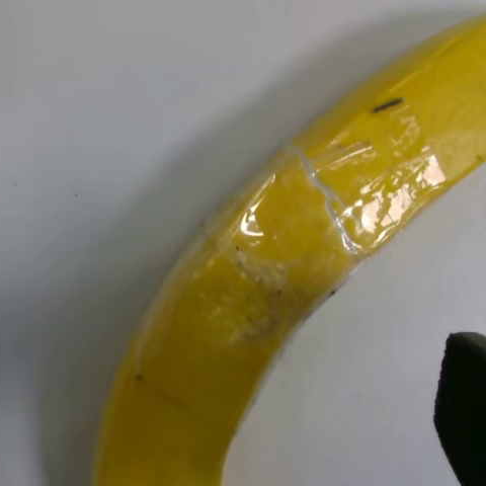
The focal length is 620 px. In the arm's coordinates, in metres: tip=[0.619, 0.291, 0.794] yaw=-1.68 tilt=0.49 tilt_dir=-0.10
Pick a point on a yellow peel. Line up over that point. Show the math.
Yellow peel: pixel (332, 196)
Where the gripper would land: (183, 378)
Offset right in the image ≈ 0.032 m
Offset up in the image ≈ 0.038 m
Image right, in the arm's axes = (cos(yaw), sin(yaw)) = (cos(-1.68), sin(-1.68)) = (-0.109, -0.994)
Image up, in the arm's axes = (-sin(yaw), cos(yaw)) = (0.994, -0.109)
Move = offset right × image right + offset up × image up = 0.032 × (-0.109, -0.994) + 0.038 × (0.994, -0.109) = (0.034, -0.036) m
Goal = tip + move = (0.619, 0.291) + (0.034, -0.036) = (0.653, 0.255) m
Distance to move = √(0.034² + (-0.036)²) = 0.050 m
Lined up already (within 0.02 m)? 0.050 ≥ 0.02, so no
